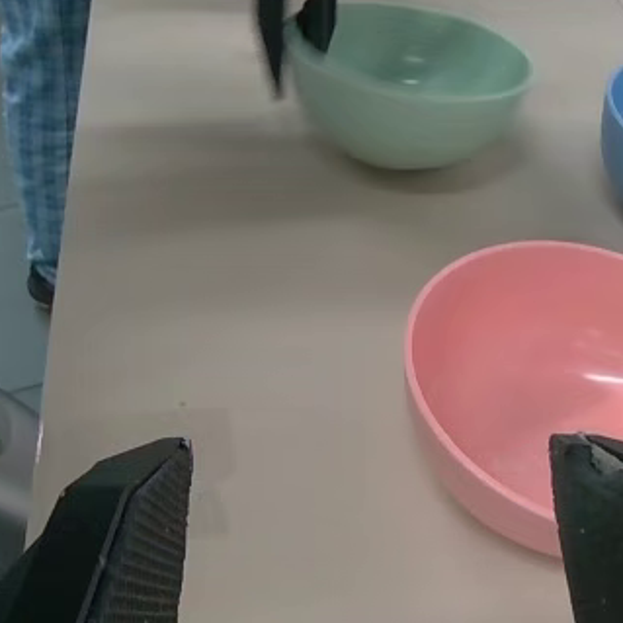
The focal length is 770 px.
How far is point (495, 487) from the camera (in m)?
0.227
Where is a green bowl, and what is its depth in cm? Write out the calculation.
Position in the image: (452, 79)
Edge pixels: (293, 77), (520, 98)
Size in the image = √((520 - 293)² + (98 - 77)²) = 228 px
Physical size ≈ 11.2 cm
Distance = focal length × physical size / size in the image = 770 × 11.2 / 228 = 37.8 cm
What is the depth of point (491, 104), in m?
0.358
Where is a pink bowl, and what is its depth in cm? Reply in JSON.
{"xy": [534, 338], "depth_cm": 31.6}
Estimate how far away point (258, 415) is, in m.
0.308
